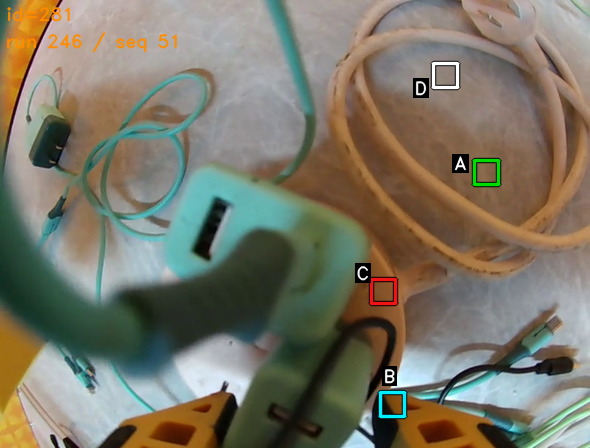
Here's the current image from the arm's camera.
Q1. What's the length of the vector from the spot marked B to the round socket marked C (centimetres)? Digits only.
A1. 3.6

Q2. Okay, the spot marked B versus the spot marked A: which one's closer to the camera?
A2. spot marked B

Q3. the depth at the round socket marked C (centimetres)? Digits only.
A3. 9.5

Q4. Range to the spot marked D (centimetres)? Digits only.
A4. 11.0

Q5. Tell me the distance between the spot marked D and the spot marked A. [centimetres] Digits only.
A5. 4.6

